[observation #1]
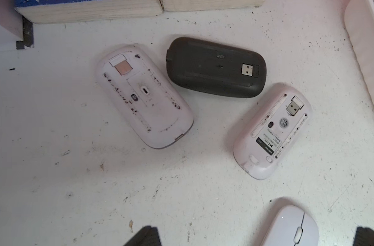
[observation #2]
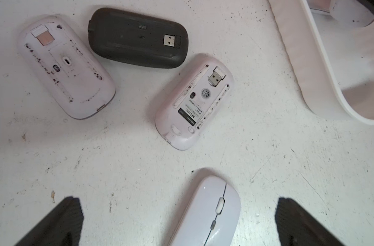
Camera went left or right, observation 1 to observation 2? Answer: right
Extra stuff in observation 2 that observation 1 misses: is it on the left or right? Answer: right
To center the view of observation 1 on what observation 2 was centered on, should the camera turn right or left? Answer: right
